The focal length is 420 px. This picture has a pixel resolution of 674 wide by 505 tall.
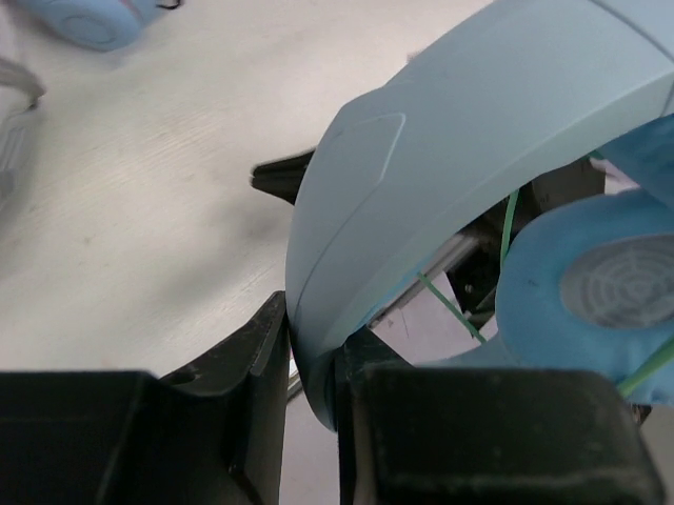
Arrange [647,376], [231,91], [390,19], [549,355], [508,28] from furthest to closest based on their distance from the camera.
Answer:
[390,19]
[231,91]
[549,355]
[647,376]
[508,28]

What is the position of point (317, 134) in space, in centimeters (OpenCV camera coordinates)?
(-1.3, -13.7, 46.1)

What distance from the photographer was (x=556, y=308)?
17.9 cm

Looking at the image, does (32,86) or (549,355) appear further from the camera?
(32,86)

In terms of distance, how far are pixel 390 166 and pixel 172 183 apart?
1.103 feet

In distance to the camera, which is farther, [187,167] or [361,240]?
[187,167]

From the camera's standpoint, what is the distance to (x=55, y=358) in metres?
0.327

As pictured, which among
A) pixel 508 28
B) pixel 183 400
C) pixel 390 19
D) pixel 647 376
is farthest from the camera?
pixel 390 19

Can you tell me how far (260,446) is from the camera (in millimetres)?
76

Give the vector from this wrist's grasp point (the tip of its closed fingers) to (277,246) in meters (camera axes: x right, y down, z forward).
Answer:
(-0.048, -0.027, 0.283)

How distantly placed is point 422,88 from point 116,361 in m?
0.355

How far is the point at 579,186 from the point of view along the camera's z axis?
258mm

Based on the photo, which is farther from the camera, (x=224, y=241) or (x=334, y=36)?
(x=334, y=36)

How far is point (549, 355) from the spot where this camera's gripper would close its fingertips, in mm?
107

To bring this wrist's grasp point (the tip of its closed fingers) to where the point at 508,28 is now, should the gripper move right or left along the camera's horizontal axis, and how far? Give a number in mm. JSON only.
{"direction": "right", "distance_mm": 40}

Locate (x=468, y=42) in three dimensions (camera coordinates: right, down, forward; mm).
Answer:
(28, -43, 83)

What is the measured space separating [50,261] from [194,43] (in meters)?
0.237

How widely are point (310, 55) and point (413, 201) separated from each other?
437 mm

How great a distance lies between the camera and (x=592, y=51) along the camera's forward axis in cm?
7.1

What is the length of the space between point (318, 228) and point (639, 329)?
0.141m

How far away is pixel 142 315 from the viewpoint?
1.189ft

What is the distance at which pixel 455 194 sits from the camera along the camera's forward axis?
0.075 meters

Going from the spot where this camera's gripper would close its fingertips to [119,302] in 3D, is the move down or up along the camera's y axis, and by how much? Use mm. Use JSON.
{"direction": "down", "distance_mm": 23}

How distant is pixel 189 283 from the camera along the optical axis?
15.13 inches

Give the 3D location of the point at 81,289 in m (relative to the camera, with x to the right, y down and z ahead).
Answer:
(-0.204, 0.027, 0.338)

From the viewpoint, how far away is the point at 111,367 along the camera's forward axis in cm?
34.8
